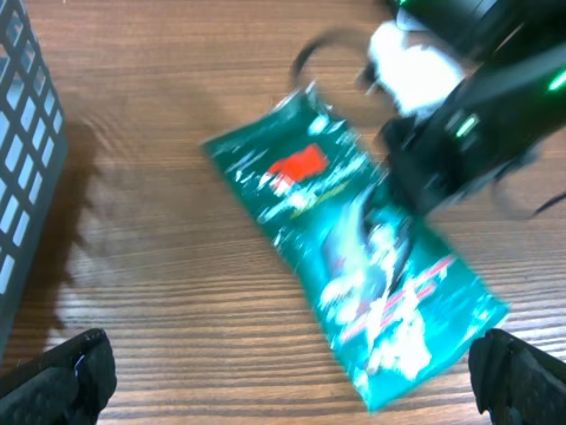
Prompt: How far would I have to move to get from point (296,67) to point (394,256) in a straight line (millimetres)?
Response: 285mm

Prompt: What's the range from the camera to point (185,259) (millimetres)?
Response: 344mm

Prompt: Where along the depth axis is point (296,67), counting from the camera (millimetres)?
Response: 480mm

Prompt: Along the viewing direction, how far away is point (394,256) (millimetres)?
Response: 312mm

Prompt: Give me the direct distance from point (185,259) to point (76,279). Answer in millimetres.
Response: 91mm

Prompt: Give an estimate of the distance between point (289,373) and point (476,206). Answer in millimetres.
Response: 262mm

